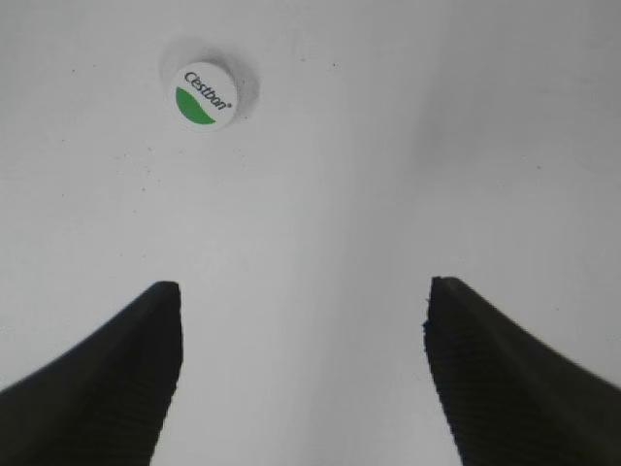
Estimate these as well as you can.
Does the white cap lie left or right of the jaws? left
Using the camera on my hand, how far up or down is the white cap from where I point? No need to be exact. up 34mm
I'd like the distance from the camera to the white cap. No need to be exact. 208mm
